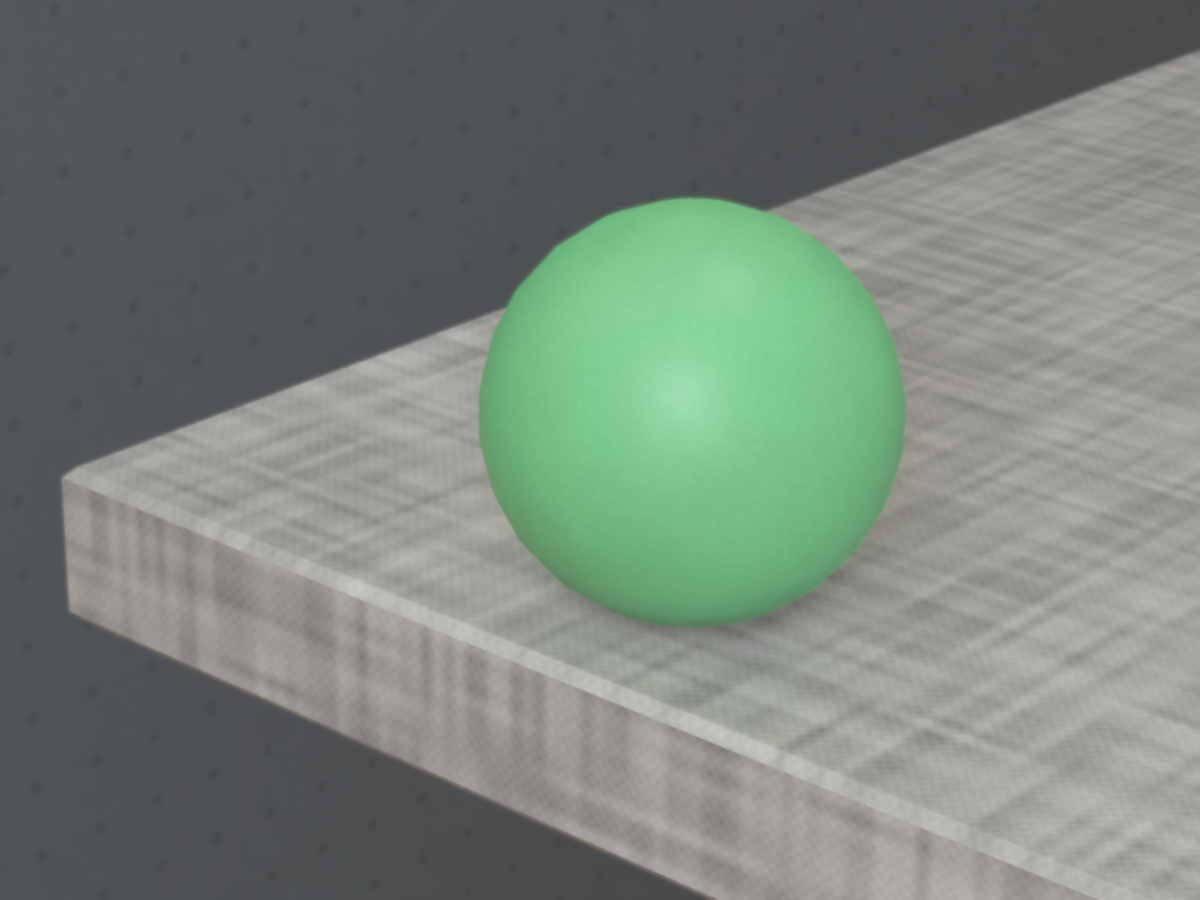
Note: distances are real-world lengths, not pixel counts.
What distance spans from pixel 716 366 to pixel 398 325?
575 mm

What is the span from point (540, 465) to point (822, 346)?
4.6 centimetres

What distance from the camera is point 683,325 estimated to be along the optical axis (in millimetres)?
475

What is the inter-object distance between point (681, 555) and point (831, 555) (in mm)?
26

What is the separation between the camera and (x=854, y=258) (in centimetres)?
67.6

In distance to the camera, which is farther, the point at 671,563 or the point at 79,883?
the point at 79,883

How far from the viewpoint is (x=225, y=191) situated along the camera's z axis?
96.7 cm

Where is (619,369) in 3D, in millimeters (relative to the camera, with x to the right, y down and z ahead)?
(3, -12, 475)

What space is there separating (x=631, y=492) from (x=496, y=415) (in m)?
0.03

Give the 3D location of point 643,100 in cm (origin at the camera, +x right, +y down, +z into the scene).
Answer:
(1.5, -12.0, 110.6)

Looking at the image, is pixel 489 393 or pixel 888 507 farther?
pixel 888 507

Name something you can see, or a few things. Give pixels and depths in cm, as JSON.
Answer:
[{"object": "ball", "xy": [692, 412], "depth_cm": 47.2}]

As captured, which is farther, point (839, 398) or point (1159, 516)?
point (1159, 516)

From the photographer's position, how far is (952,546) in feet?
1.77

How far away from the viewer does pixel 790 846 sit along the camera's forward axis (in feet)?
1.56

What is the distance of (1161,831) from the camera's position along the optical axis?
45.2cm

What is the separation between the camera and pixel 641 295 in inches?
18.82

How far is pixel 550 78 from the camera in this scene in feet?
3.50
